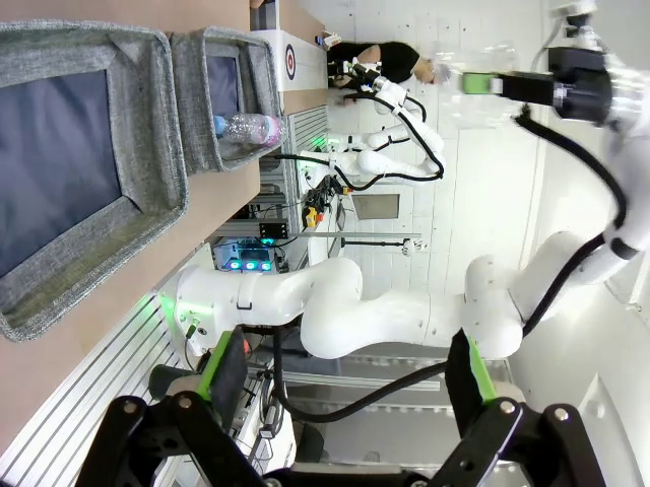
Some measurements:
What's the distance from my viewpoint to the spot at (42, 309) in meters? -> 0.259 meters
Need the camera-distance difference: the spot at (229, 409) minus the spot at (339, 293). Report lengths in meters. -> -0.602 meters
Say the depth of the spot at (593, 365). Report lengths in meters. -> 1.864 meters
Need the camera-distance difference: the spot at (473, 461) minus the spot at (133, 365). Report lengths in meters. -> -0.538 meters
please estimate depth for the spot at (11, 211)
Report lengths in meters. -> 0.274 meters
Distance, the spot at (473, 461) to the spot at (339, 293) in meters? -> 0.647 meters
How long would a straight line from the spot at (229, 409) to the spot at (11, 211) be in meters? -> 0.329 meters
